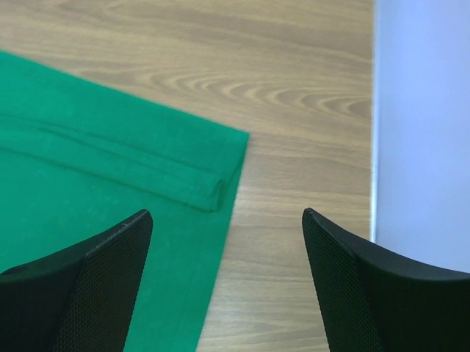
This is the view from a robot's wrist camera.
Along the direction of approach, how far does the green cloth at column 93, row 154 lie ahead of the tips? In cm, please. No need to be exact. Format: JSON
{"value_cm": 9}
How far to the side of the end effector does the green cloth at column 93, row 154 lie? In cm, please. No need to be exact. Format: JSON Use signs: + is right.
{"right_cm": -11}
